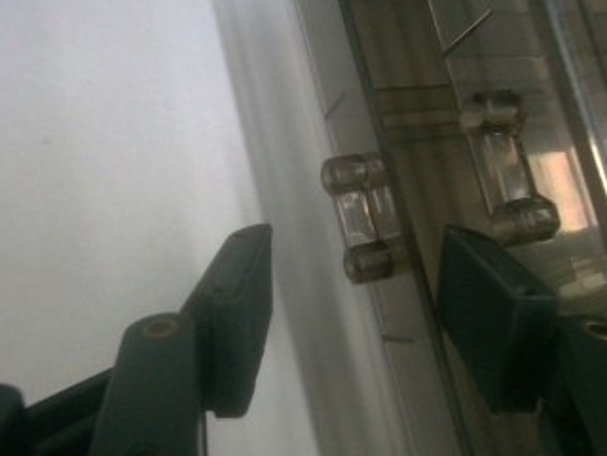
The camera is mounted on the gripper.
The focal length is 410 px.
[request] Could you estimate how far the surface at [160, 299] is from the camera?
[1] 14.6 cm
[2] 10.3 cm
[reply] 1
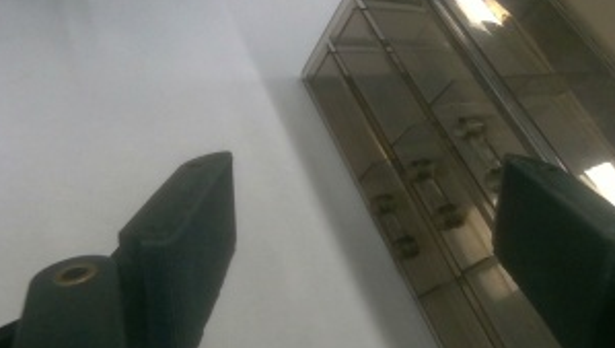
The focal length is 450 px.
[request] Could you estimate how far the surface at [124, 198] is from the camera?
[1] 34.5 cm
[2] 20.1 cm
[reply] 2
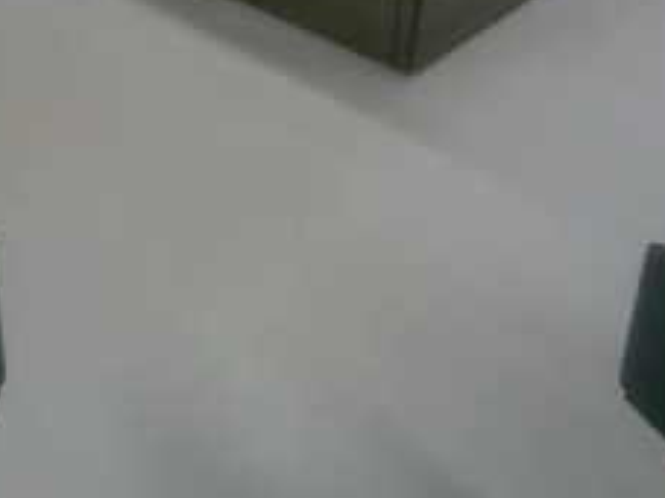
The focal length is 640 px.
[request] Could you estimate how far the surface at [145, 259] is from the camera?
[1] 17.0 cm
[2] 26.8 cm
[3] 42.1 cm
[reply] 1
